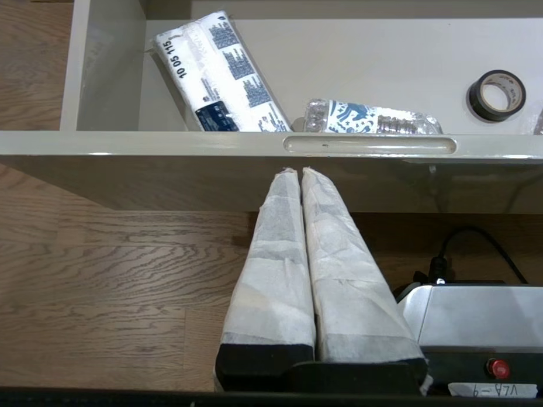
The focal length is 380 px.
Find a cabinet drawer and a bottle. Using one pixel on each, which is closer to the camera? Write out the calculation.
Cabinet drawer: pixel (370, 45), depth ≈ 51.5 cm
Bottle: pixel (333, 116), depth ≈ 41.4 cm
Comparison: 41.4 < 51.5
Closer: bottle
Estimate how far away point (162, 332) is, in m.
0.81
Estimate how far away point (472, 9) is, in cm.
52.7
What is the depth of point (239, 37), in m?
0.51
